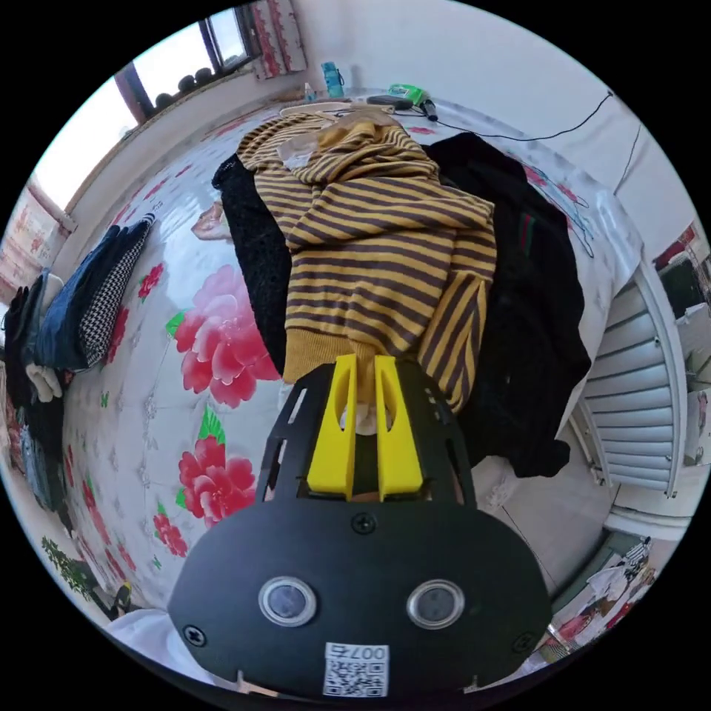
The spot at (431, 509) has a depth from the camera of 4.6 centimetres.
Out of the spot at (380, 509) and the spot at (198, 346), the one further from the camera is the spot at (198, 346).
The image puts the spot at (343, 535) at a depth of 4.2 centimetres.
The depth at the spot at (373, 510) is 4.8 centimetres.
